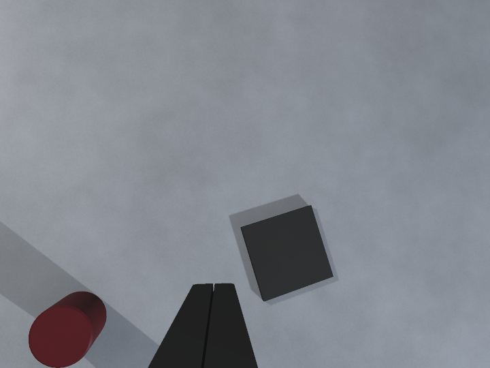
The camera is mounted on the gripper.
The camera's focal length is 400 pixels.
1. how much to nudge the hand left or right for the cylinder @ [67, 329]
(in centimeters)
7.8 cm to the left.
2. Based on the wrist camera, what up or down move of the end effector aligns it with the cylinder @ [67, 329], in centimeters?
7.3 cm down.
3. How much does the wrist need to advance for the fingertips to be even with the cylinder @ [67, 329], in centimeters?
5.8 cm.
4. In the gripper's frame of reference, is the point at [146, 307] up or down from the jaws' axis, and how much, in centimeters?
9.7 cm down.
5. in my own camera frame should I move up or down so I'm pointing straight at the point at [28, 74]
Up.
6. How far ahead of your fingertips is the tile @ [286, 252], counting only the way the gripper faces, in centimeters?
12.4 cm.
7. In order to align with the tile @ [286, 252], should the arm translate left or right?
Right.
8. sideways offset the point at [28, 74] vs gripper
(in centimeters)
12.4 cm to the left.
